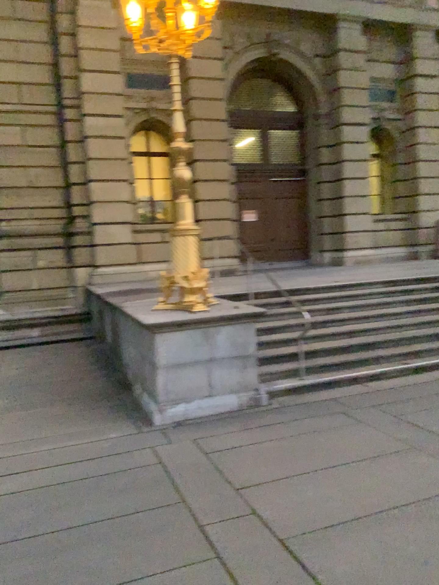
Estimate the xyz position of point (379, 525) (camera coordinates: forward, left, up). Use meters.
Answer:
(3.09, -1.02, -1.52)

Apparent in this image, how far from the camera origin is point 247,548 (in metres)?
2.95

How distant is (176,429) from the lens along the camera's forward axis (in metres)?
4.99

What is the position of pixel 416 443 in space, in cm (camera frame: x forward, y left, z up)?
(427, -173, -138)

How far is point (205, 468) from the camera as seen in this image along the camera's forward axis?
13.4 ft

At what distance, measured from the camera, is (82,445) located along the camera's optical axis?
15.3ft

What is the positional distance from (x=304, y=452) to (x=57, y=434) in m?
2.50

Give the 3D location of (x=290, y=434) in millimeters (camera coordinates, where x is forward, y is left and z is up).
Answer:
(4691, -693, -1429)

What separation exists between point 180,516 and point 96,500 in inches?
27.8

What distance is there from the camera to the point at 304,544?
9.69 ft

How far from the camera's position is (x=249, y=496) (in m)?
3.58

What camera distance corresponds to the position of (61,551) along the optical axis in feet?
9.90

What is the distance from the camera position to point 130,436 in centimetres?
486

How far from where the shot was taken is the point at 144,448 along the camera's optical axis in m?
4.57
